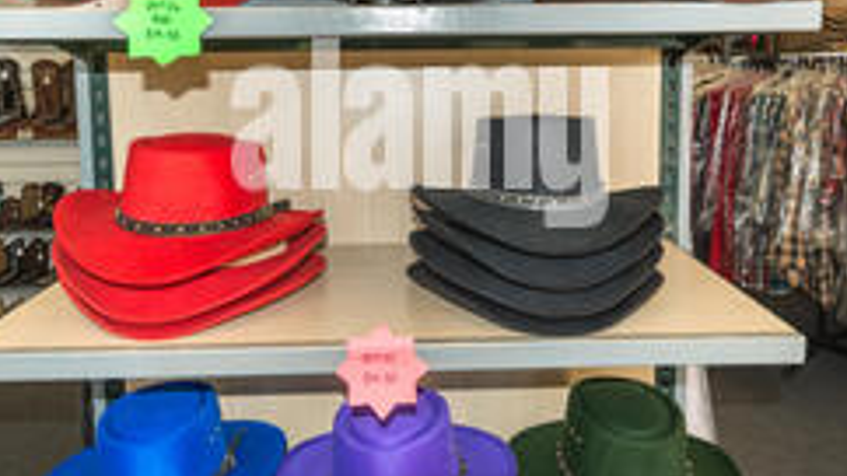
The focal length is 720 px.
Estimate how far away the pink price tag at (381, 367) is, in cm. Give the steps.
Endpoints: (408, 336), (377, 418)
True size ≈ 12.2 cm
Size in the image = √((408 − 377)² + (418 − 336)²) = 88 px
Depth = focal length × true size ÷ size in the image = 720 × 12.2 ÷ 88 = 99.8 cm
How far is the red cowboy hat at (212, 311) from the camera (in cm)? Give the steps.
Endpoints: (59, 283), (325, 269)
True size ≈ 39.9 cm
Size in the image = √((325 − 59)² + (283 − 269)²) = 266 px
Depth = focal length × true size ÷ size in the image = 720 × 39.9 ÷ 266 = 108.0 cm
